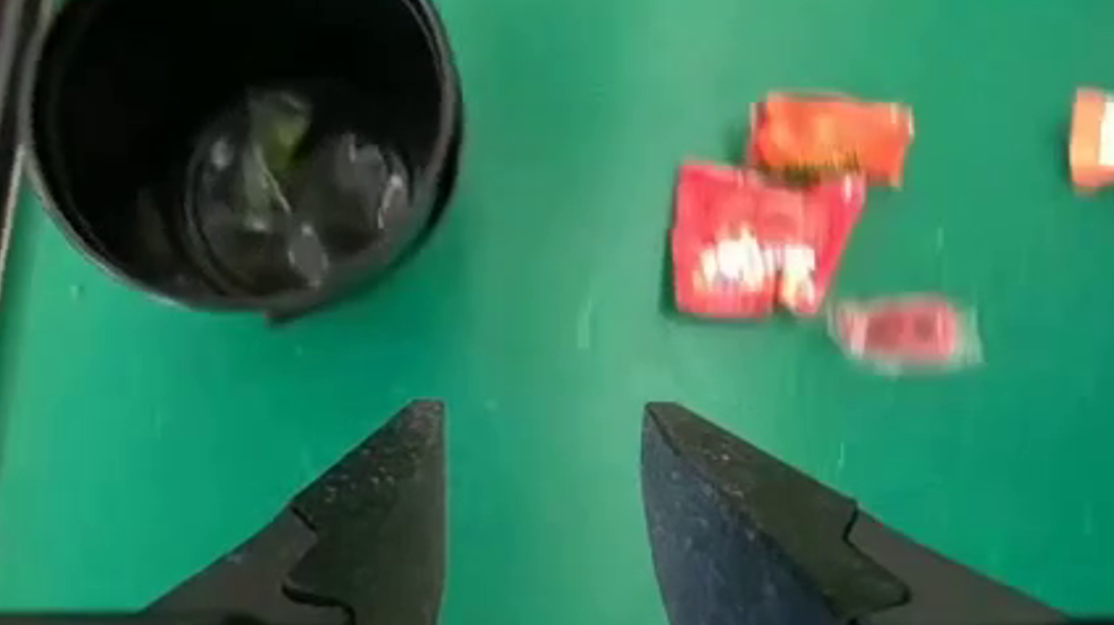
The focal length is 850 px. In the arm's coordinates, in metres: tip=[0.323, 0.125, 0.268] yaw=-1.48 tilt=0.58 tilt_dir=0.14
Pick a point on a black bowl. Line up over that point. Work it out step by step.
Black bowl: at (248, 98)
Spot straight below the gripper: (518, 474)
Offset right in the picture ≈ -0.120 m
Offset up in the picture ≈ 0.167 m
Picture right, in the arm's axes = (cos(yaw), sin(yaw)) = (cos(-1.48), sin(-1.48)) = (0.091, -0.996)
Picture up, in the arm's axes = (-sin(yaw), cos(yaw)) = (0.996, 0.091)
Move = offset right * picture right + offset up * picture up = -0.120 * (0.091, -0.996) + 0.167 * (0.996, 0.091) = (0.155, 0.135) m
Target = tip + move = (0.323, 0.125) + (0.155, 0.135) = (0.478, 0.260) m
Length of the move = sqrt(0.155^2 + 0.135^2) = 0.206 m
Lined up before the move (within 0.02 m)? 0.206 >= 0.02, so no
